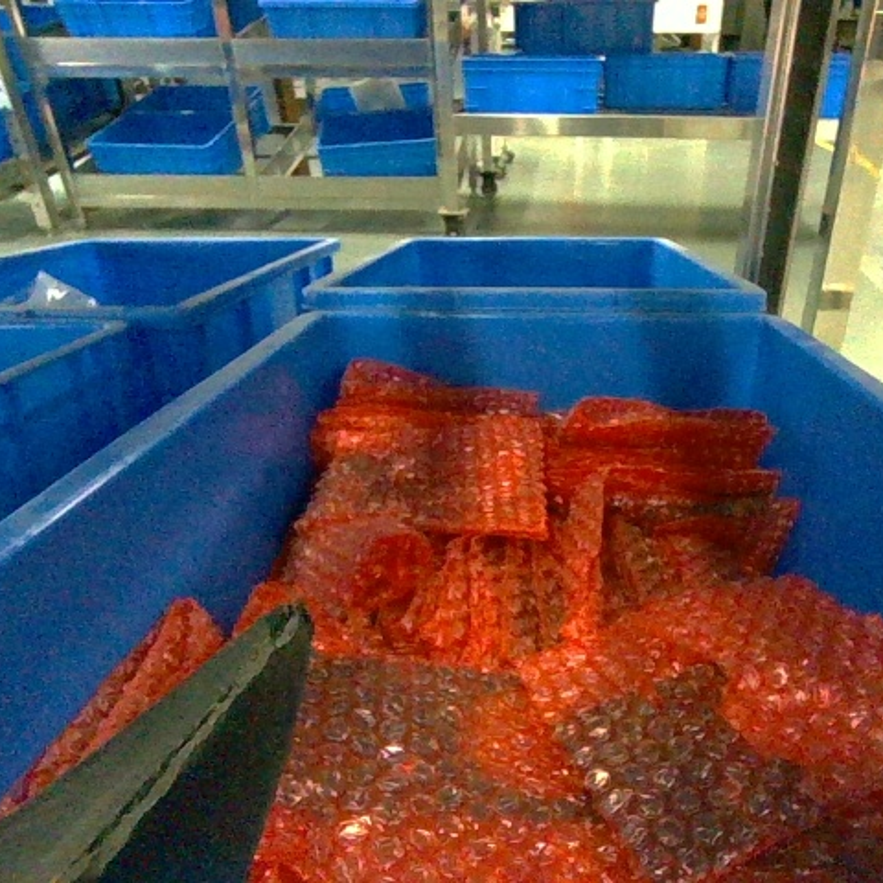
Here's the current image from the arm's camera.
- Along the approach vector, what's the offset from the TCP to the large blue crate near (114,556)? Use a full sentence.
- The large blue crate near (114,556) lies ahead of the gripper tips, along the gripper axis, by 13.3 centimeters.
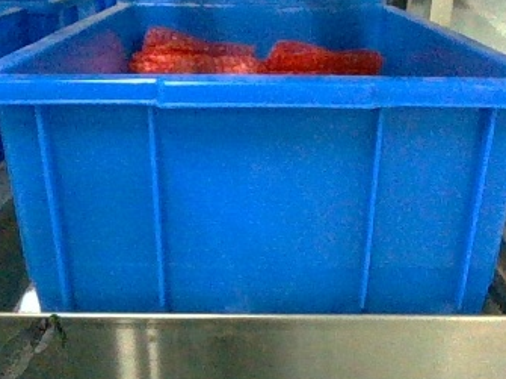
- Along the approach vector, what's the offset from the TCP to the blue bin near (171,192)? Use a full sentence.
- The blue bin near (171,192) lies ahead of the gripper tips, along the gripper axis, by 24.4 centimeters.
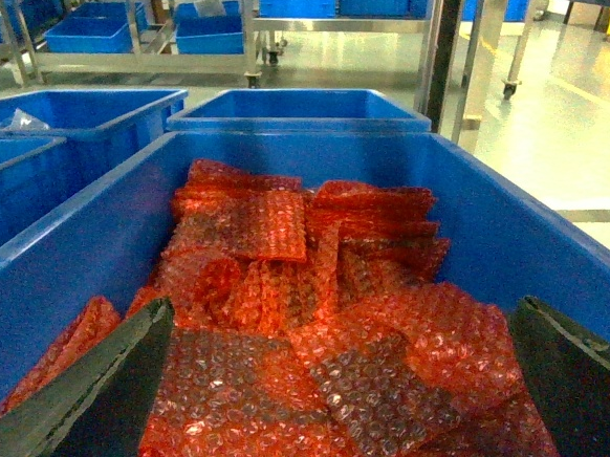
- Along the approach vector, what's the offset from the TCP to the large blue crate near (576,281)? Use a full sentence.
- The large blue crate near (576,281) lies ahead of the gripper tips, along the gripper axis, by 11.9 centimeters.
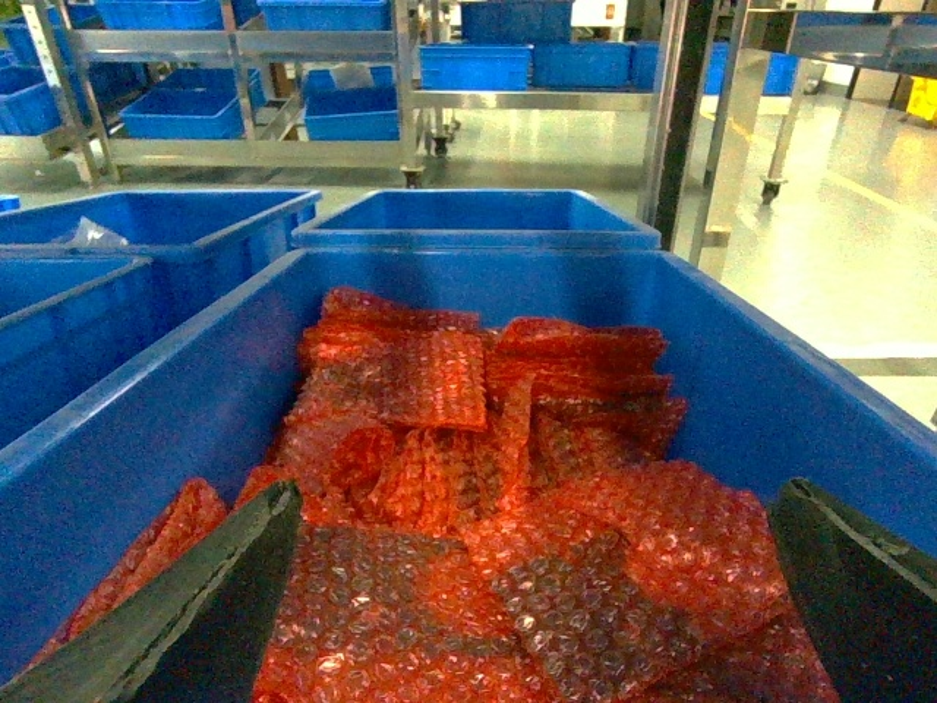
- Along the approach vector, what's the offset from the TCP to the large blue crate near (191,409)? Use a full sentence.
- The large blue crate near (191,409) lies ahead of the gripper tips, along the gripper axis, by 17.8 centimeters.
